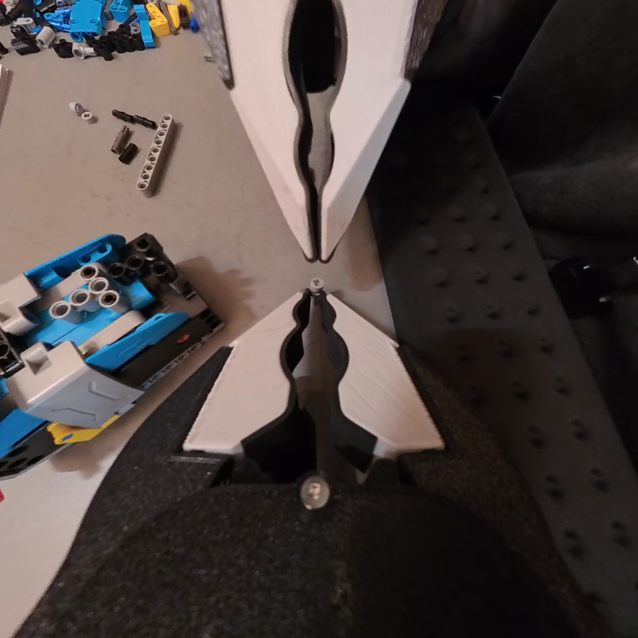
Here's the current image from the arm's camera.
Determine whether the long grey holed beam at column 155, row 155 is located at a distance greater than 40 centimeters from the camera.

No

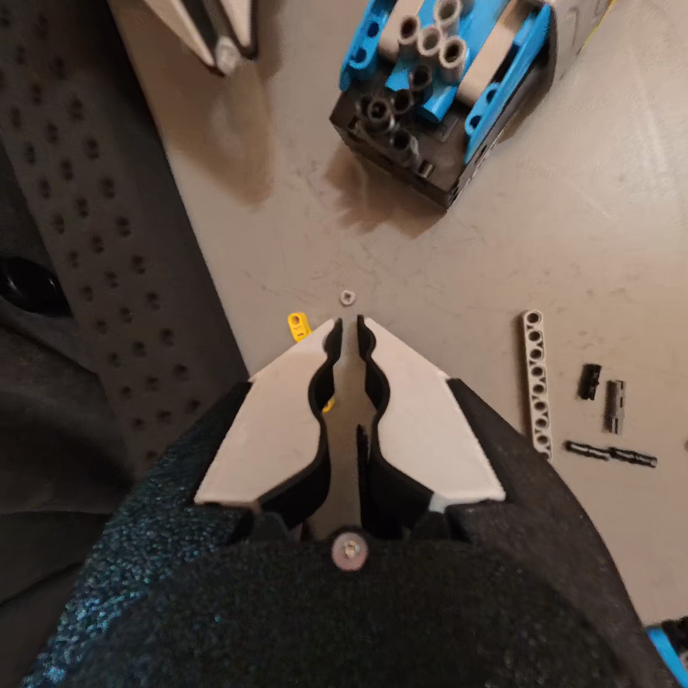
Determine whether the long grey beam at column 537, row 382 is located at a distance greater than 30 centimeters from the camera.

No

